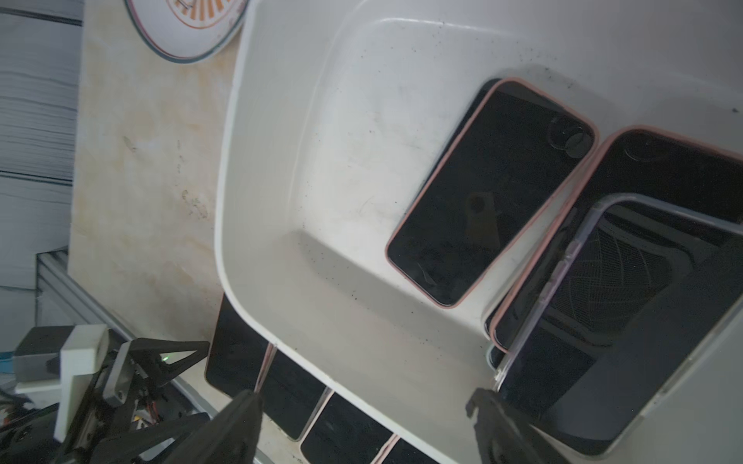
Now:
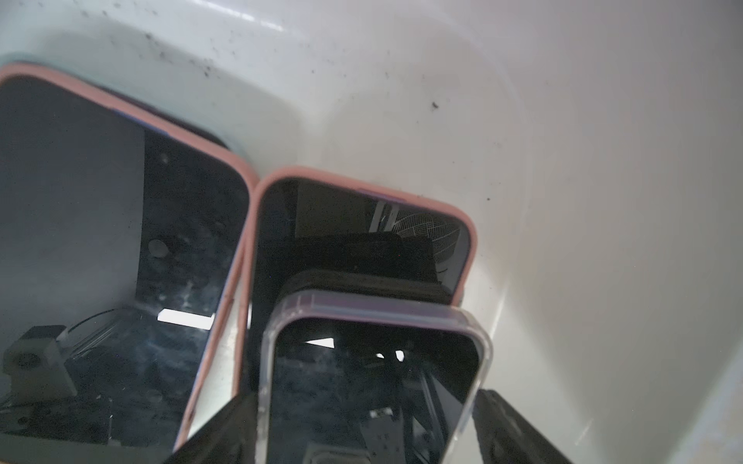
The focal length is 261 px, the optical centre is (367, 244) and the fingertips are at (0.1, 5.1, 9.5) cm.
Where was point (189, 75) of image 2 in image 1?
[561, 88]
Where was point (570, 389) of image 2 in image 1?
out of view
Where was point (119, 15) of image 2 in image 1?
[537, 60]
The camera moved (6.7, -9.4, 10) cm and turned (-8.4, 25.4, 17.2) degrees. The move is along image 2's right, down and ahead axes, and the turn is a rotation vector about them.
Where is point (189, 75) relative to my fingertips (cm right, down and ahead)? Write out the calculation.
Match in image 1: (561, 88)
Lens distortion: small
Without the rotation = (561, 88) rotated by (8.4, -25.4, -17.2) degrees = (378, 30)
Disparity in x = 378 − 189 = 189 px
Pixels from centre = 378 − 367 = 11 px
Depth = (focal length × move right − pixels from centre × move ahead) ÷ disparity = (261 × 6.7 − 11 × 10) ÷ 189 = (1748.7 − 110) ÷ 189 = 1638.7 ÷ 189 = 8.7 cm
Right of the camera ≈ -6.0 cm
Down from the camera ≈ -5.2 cm
From the fingertips = (right, down, depth) − fingertips = (-6.0, -5.2, 8.7) − (0.1, 5.1, 9.5) = (-6.1, -10.3, -0.8) cm
If I closed now, would that point be between the fingertips? no
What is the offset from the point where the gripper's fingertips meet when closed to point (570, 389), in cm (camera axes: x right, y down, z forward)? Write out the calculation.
Match in image 1: out of view, so can't triangulate
Depth by eye ≈ 18.2 cm
Right of the camera ≈ 14.3 cm
Down from the camera ≈ 9.5 cm
From the fingertips = (right, down, depth) − fingertips = (14.3, 9.5, 18.2) − (0.1, 5.1, 9.5) = (14.2, 4.4, 8.7) cm
If I closed now, would that point be between the fingertips? no
